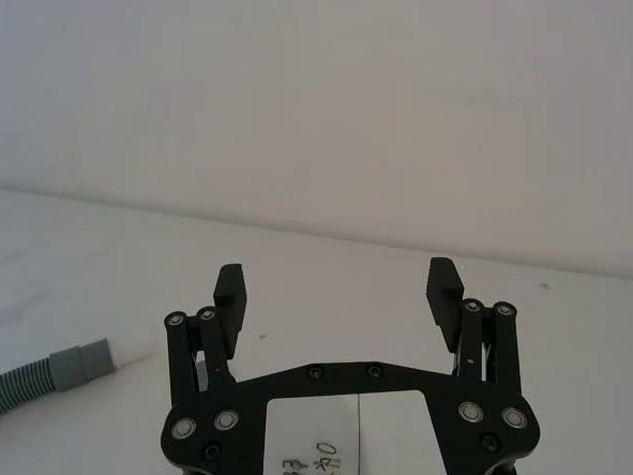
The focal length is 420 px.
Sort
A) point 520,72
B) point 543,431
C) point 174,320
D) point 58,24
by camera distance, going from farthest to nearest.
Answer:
1. point 58,24
2. point 520,72
3. point 543,431
4. point 174,320

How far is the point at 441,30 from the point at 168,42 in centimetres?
25.5

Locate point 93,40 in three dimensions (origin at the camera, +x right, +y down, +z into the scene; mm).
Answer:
(-224, -199, 419)

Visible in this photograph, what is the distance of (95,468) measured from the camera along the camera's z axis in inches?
9.43

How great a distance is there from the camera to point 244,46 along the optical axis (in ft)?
1.26

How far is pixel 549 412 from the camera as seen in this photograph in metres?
0.28

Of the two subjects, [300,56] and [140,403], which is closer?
[140,403]

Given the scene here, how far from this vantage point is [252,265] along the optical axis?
0.39 meters

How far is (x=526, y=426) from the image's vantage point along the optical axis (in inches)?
4.09

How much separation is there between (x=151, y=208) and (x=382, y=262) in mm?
288

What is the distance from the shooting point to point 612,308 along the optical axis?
0.36m

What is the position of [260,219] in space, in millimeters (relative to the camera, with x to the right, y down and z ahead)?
(-63, -21, 475)

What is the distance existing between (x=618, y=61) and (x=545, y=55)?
56mm

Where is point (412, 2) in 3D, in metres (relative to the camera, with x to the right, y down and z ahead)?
(0.079, -0.192, 0.338)

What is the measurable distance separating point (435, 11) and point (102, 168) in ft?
1.32

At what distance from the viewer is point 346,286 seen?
1.222 feet

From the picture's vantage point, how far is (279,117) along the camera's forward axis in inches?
16.22

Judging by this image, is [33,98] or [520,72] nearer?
[520,72]

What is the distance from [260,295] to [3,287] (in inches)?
8.51

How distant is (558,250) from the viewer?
1.390 ft

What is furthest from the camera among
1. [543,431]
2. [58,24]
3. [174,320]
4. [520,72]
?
[58,24]

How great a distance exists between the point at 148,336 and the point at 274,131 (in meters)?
0.22

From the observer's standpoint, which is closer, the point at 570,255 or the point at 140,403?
the point at 140,403
